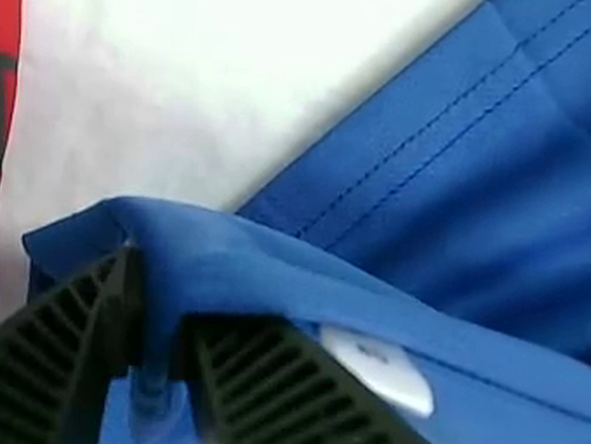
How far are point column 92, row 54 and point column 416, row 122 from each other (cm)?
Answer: approx 7.0 centimeters
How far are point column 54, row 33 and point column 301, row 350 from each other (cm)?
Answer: approx 9.4 centimeters
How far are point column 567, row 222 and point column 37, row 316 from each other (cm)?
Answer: approx 11.5 centimeters
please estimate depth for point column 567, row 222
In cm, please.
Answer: I'd say 17.6 centimeters.
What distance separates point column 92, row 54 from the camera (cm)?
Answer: Looks like 16.3 centimeters.
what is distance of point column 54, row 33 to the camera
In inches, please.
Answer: The depth is 6.3 inches.
